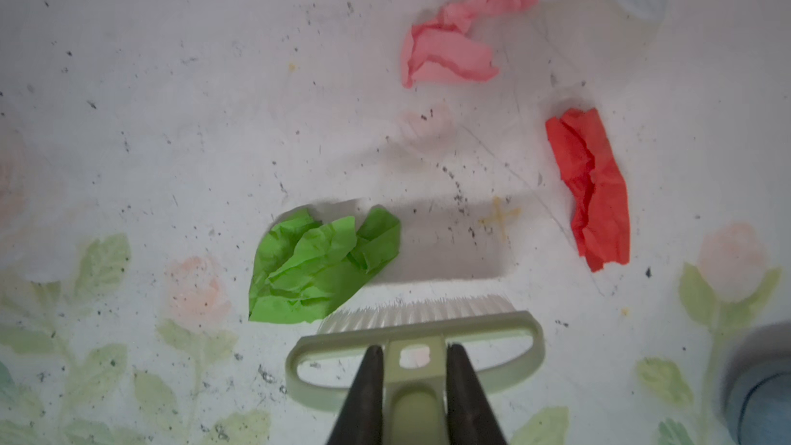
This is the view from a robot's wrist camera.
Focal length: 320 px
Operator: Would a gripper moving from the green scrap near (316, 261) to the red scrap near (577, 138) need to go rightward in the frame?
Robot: Yes
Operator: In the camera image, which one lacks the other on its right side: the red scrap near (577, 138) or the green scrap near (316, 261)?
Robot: The red scrap
